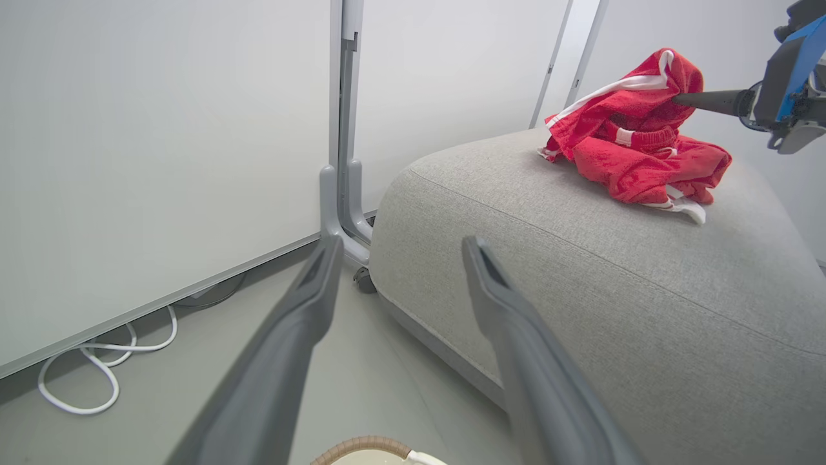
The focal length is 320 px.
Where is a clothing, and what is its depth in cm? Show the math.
Position in the image: (636, 143)
Opposite edges: (590, 93), (725, 171)
Size in the image = √((725 - 590)² + (171 - 93)²) = 156 px
Physical size ≈ 18.8 cm
Depth = focal length · physical size / size in the image = 320 · 18.8 / 156 = 38.6 cm
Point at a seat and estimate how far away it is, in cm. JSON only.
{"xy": [580, 290], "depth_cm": 32.2}
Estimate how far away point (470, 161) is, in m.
0.480
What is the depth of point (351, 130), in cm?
70.6
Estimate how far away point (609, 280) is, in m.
0.309
